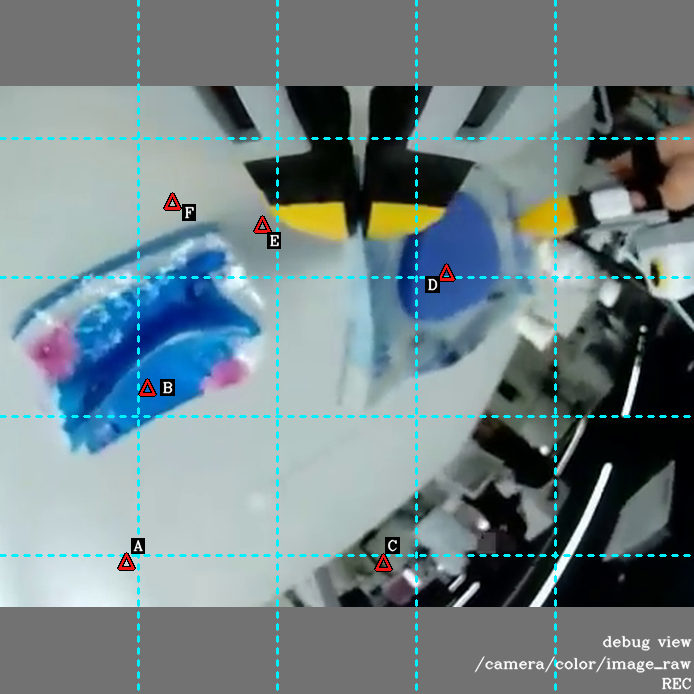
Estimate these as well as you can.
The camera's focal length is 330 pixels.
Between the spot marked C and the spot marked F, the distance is 3.620 metres.
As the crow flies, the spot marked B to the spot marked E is 0.123 metres.
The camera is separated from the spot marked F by 0.141 metres.
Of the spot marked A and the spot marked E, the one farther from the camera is the spot marked A.
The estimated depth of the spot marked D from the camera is 0.175 metres.
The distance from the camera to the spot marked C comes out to 2.876 metres.
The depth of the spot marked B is 0.178 metres.
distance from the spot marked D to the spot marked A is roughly 0.406 metres
